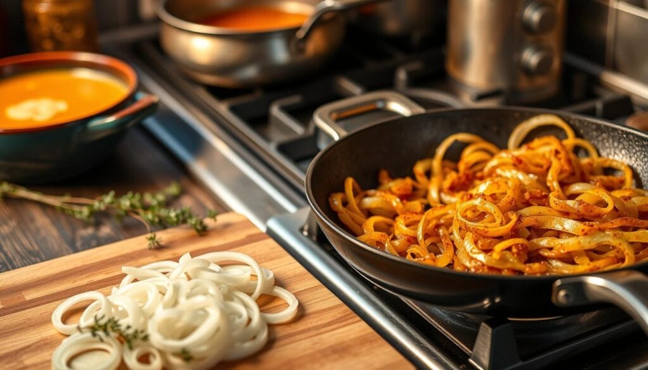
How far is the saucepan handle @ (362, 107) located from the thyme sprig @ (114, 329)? ~33.4 centimetres
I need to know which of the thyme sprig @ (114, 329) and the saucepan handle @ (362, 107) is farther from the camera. the saucepan handle
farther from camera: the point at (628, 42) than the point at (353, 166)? yes
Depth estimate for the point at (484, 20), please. ~125.6 centimetres
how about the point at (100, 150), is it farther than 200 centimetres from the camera no
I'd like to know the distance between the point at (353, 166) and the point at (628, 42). ~39.9 centimetres
